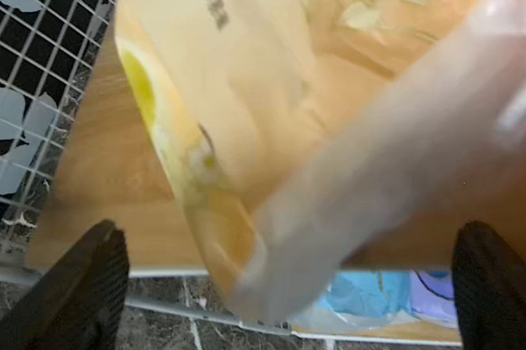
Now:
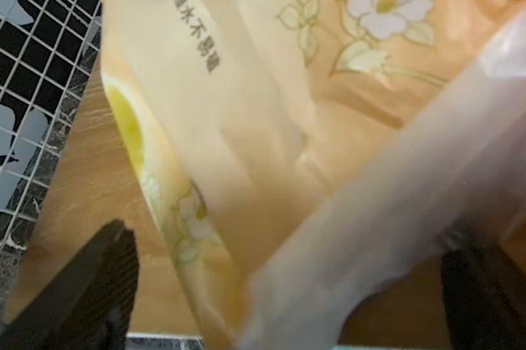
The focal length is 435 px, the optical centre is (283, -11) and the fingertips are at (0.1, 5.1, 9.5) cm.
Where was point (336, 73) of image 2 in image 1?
[335, 30]
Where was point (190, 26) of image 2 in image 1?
out of view
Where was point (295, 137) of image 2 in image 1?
[297, 86]
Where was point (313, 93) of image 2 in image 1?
[314, 47]
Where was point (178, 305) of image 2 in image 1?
[186, 243]
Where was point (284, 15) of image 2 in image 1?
out of view
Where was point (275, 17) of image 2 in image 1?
out of view
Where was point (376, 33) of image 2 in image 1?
out of view
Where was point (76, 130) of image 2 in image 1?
[86, 100]
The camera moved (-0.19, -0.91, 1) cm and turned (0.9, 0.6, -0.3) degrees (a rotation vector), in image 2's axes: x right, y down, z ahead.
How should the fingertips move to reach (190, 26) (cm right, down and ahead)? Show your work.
Match in image 1: out of view, so can't triangulate
Depth ≈ 10.7 cm
Right of the camera = (x - centre x) × depth / focal length = (190 - 283) × 10.7 / 435 = -2.3 cm
Down from the camera = (y - centre y) × depth / focal length = (26 - (-11)) × 10.7 / 435 = 0.9 cm
Offset = (right, down, depth) - fingertips = (-2.3, 0.9, 10.7) - (0.1, 5.1, 9.5) = (-2.4, -4.2, 1.2) cm
Between the fingers? no
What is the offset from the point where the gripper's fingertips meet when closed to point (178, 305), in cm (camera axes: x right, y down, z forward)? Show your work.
Match in image 1: (186, 243)
Lens distortion: small
Corrected for the turn = (186, 243) rotated by (-0.9, -0.6, 0.3) degrees = (179, 252)
Parallax in y = 252 - 305 = -53 px
Pixels from centre = 252 - (-11) = 263 px
Depth = (focal length × move down - pixels from centre × move ahead) / parallax = (435 × (-0.91) - 263 × 1) / (-53) = (-395.85 - 263) / (-53) = -658.85 / (-53) = 12.4 cm
Right of the camera ≈ -3.0 cm
Down from the camera ≈ 8.4 cm
Offset = (right, down, depth) - fingertips = (-3.0, 8.4, 12.4) - (0.1, 5.1, 9.5) = (-3.1, 3.3, 2.9) cm
Between the fingers? no
